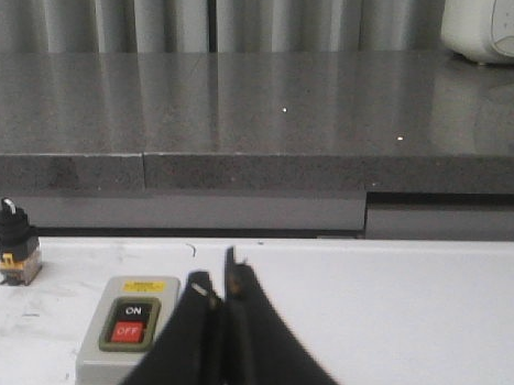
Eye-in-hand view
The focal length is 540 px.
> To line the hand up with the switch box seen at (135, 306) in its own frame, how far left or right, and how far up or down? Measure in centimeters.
You'd move 5.7 centimetres left and 15.1 centimetres down.
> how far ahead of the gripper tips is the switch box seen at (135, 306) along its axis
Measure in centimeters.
21.4 centimetres ahead.
